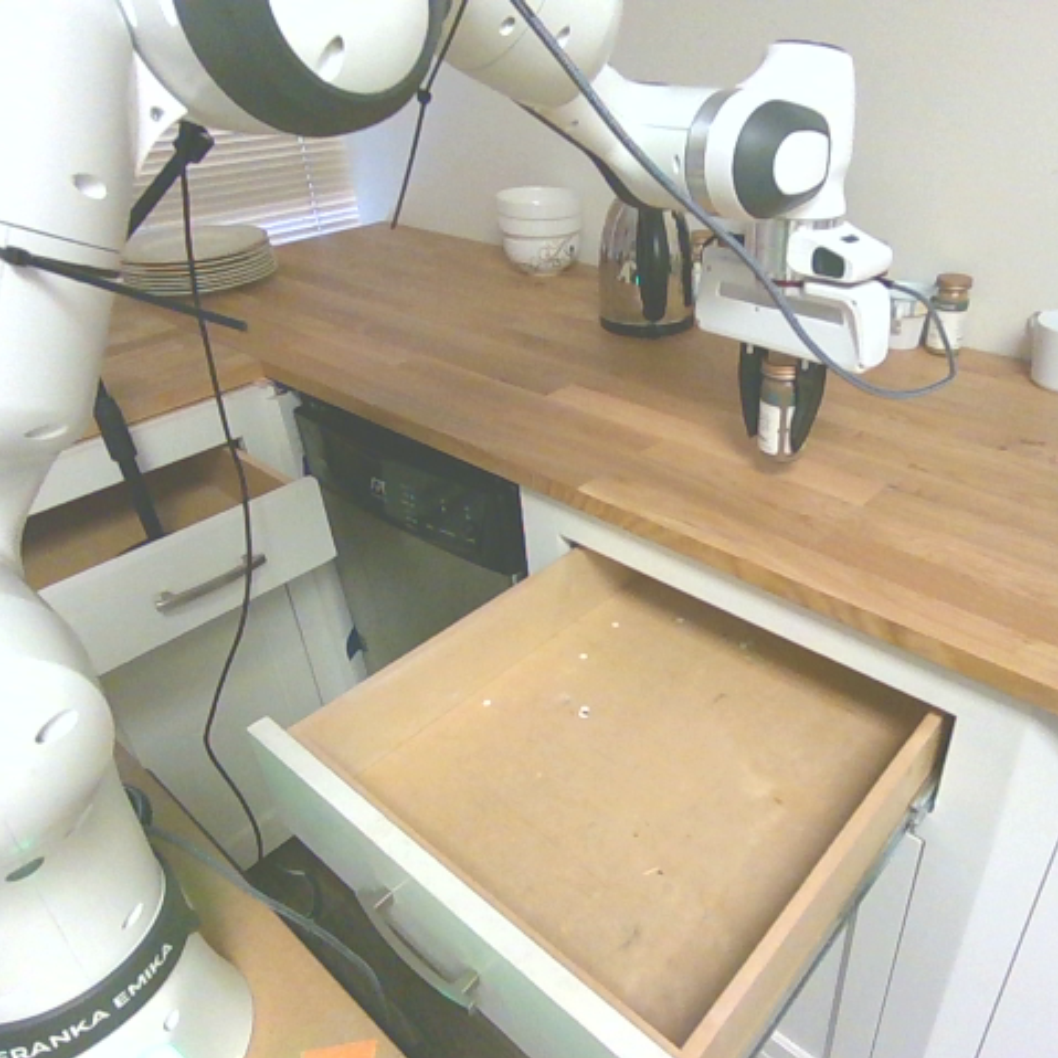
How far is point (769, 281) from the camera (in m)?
0.771
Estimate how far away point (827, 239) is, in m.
0.726
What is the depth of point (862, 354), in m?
0.745
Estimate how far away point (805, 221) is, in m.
0.725
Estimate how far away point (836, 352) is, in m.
0.765
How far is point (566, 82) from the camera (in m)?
0.497
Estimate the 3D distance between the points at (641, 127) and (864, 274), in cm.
21.7
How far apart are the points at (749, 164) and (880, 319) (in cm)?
18.6
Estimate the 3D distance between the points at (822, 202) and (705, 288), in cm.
15.4
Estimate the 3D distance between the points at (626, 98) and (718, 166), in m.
0.102
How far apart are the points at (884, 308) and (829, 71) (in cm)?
19.1
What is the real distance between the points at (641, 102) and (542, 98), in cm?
19.5
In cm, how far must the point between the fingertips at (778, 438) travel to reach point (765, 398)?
4.2
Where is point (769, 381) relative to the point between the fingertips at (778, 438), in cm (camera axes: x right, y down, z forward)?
-1.1, -5.6, -1.1
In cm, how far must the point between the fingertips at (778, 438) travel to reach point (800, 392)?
6.7
